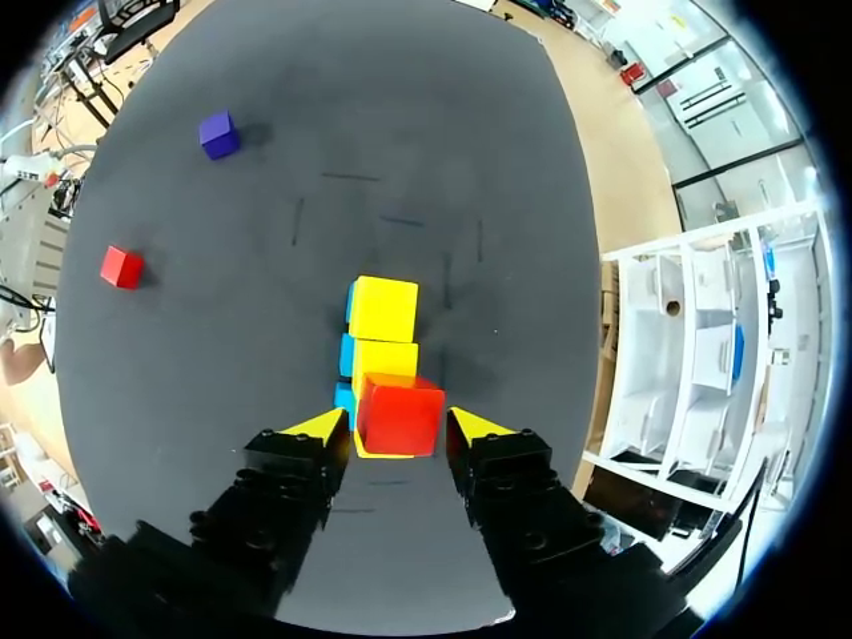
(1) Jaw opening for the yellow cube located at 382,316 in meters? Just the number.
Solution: 0.031
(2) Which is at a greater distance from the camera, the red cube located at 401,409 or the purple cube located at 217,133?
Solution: purple cube
